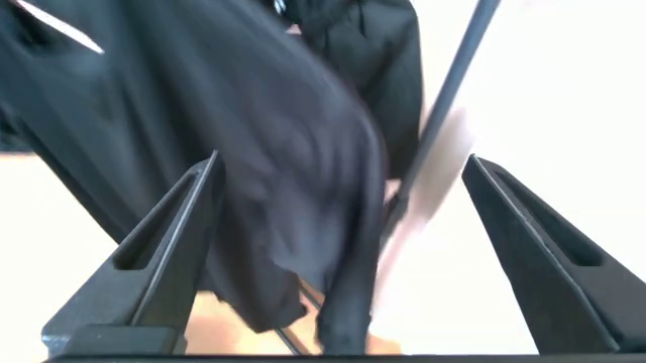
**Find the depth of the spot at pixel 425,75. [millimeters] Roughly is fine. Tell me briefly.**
It's 565 millimeters away.

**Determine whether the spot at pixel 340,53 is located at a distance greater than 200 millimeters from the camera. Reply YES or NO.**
YES

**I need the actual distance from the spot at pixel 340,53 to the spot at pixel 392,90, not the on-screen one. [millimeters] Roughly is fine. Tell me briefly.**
118 millimeters

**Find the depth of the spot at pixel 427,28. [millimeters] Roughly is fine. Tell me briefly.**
Estimated at 519 millimeters.

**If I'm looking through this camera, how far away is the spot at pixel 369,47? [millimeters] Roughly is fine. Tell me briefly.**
Approximately 522 millimeters.

